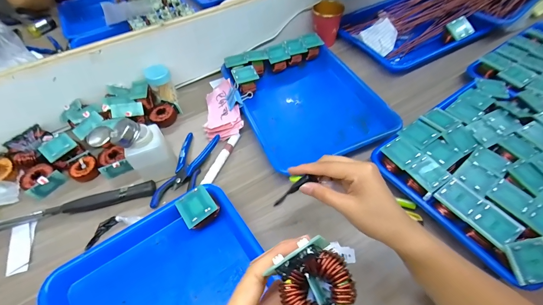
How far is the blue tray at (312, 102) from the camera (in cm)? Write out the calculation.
Edge pixels: (265, 156), (388, 104)
Real size: about 26.7 cm
Size in the image = sqrt((388 - 265)^2 + (156 - 104)^2) = 134 px
Focal length: about 260 px
Depth = focal length * real size / size in the image = 260 * 26.7 / 134 = 51.8 cm
